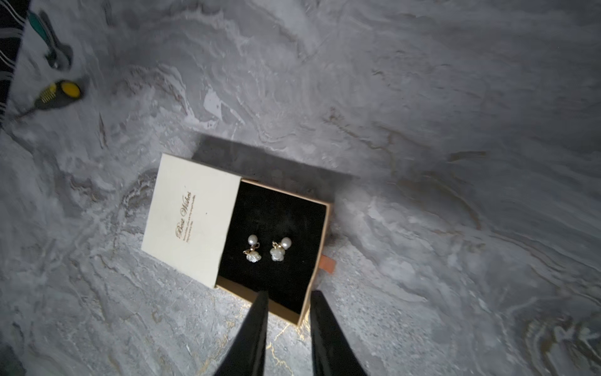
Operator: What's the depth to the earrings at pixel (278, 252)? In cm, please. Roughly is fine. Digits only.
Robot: 17
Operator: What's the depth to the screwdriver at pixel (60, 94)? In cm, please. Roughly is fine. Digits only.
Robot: 29
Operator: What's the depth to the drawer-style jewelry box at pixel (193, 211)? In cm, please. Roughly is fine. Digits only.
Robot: 18
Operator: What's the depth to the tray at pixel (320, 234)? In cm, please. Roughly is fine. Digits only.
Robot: 16
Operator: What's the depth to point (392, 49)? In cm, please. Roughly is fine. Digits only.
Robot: 17
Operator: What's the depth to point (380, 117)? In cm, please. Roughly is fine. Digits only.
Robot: 17
